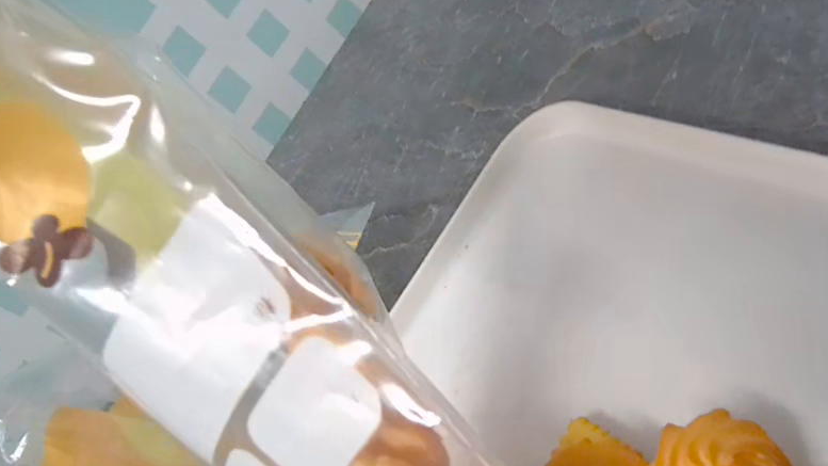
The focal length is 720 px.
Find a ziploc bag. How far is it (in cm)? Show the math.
Position in the image: (169, 254)
Edges: (87, 351), (269, 169)
Apparent size = √((269 - 87)² + (351 - 169)²) = 257 px
Real size ≈ 5.0 cm
Depth = focal length × real size / apparent size = 720 × 5.0 / 257 = 14.0 cm
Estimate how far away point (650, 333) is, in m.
0.259
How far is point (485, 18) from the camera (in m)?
0.465
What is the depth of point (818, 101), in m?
0.262
